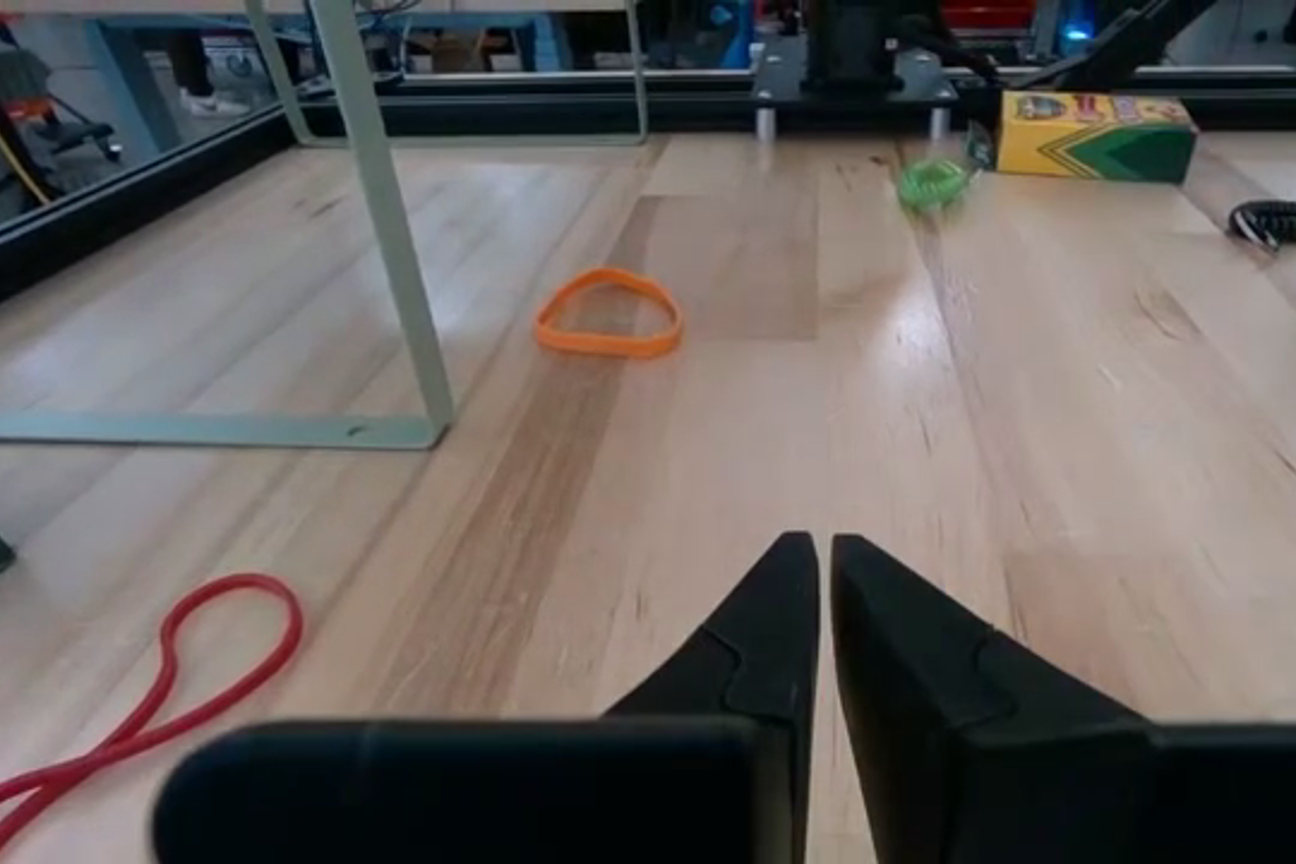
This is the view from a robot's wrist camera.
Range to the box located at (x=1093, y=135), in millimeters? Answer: 403mm
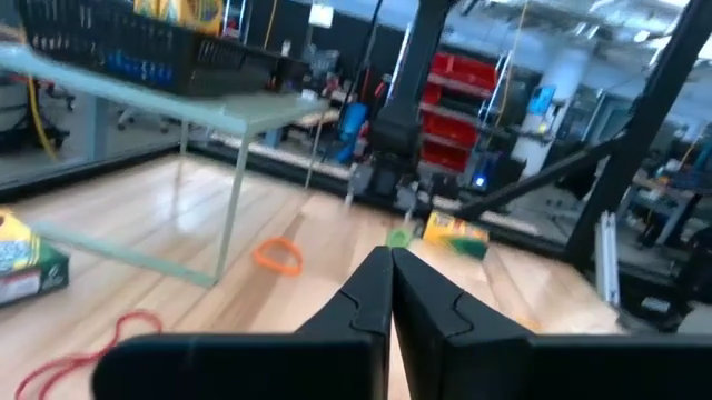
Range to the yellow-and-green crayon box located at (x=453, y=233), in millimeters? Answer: 551mm
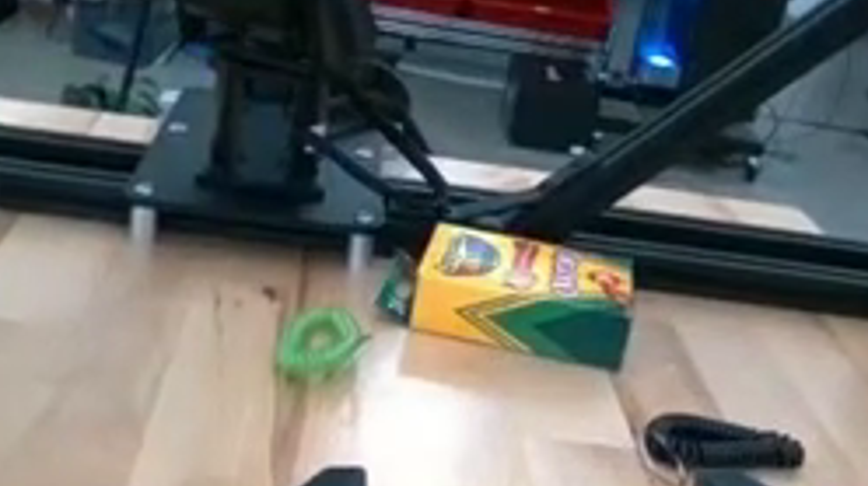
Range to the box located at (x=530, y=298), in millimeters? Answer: 499mm
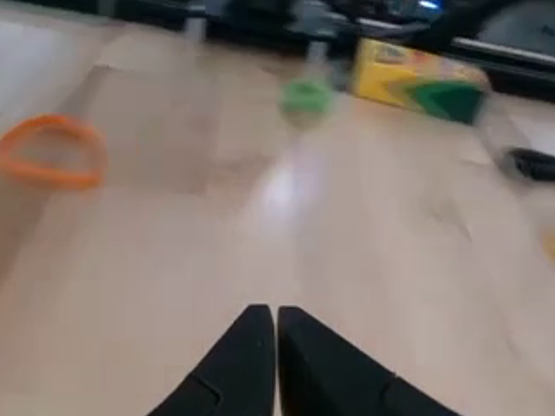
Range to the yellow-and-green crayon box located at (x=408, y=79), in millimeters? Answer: 422mm
